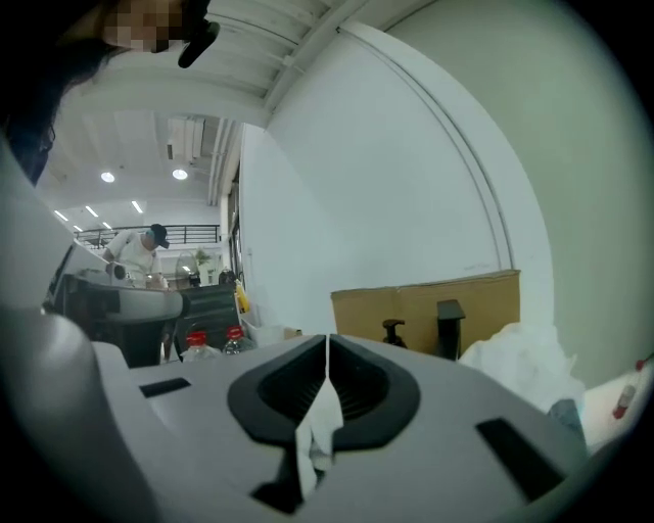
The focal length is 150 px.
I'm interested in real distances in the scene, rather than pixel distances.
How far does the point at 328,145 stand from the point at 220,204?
587.8 cm

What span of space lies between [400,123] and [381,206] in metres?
0.29

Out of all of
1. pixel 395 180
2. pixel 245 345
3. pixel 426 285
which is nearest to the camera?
pixel 426 285

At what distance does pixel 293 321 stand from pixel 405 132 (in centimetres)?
109.9

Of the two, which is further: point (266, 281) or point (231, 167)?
point (231, 167)

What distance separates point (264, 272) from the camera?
131.4cm

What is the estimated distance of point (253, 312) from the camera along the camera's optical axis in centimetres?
171.9

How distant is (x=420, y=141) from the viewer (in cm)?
34.1

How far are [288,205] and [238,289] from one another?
1600 millimetres

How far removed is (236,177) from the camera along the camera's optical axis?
13.401ft

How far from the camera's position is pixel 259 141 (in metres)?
1.43

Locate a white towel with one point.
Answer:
[319, 430]

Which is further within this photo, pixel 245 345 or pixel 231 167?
pixel 231 167

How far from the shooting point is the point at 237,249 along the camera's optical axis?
3847 millimetres

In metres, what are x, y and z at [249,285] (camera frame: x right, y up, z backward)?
(-0.951, -0.336, -1.773)

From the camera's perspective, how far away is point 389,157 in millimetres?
421

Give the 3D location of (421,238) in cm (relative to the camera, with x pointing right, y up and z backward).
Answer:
(25.9, 5.5, -37.9)

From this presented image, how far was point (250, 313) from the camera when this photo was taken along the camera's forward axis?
176.6cm
